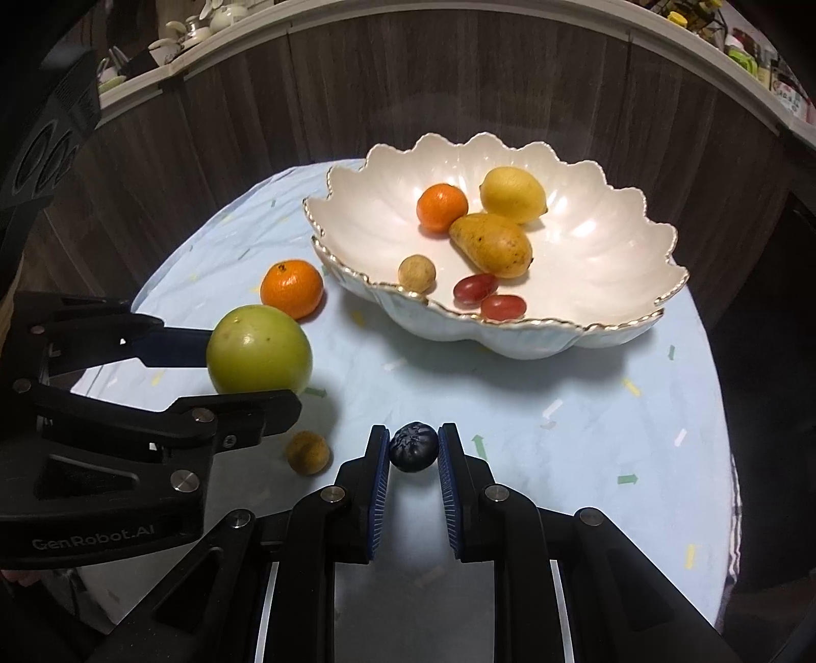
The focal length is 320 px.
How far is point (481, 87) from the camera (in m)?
0.372
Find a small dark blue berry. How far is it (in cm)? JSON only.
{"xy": [413, 447], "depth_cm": 11.4}
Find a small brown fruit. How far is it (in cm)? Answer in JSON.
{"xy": [307, 452], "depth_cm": 14.3}
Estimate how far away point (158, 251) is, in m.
0.591
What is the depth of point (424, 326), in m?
0.153
